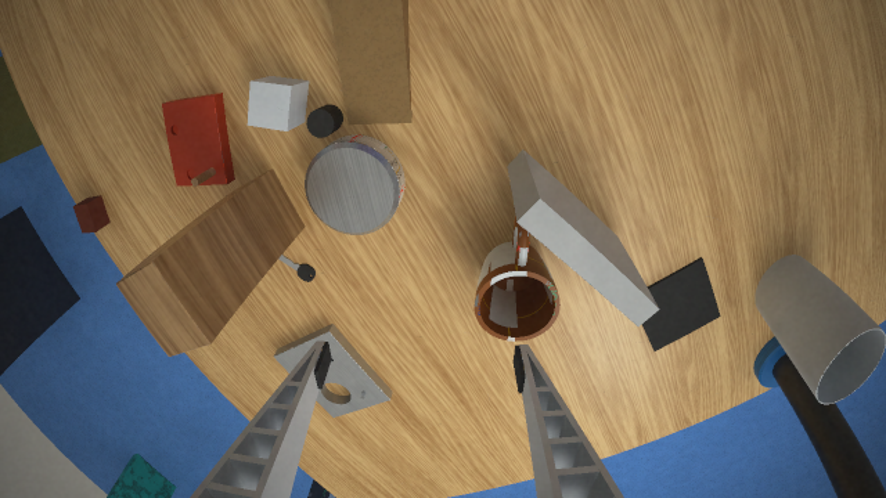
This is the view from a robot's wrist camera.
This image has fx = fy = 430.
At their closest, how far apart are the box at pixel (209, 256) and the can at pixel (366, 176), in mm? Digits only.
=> 33
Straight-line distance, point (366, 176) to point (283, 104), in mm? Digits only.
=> 92
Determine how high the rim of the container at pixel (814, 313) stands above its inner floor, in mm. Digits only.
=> 145
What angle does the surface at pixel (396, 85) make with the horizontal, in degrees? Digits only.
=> 16
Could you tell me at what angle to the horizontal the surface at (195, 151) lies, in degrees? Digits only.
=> 0
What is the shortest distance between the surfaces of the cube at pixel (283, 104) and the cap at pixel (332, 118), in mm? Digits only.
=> 11
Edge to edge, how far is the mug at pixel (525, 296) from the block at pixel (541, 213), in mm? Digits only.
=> 10
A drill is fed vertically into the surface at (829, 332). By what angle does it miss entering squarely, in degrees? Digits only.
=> 89
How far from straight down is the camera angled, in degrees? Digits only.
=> 28
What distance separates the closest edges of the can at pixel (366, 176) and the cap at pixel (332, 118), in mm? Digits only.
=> 7
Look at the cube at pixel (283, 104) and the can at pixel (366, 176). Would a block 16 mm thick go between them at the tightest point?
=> Yes.
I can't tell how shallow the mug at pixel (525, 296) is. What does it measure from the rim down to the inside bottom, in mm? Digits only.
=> 64
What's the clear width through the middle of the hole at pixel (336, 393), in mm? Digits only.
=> 39
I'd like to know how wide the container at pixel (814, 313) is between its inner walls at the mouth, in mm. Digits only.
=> 92
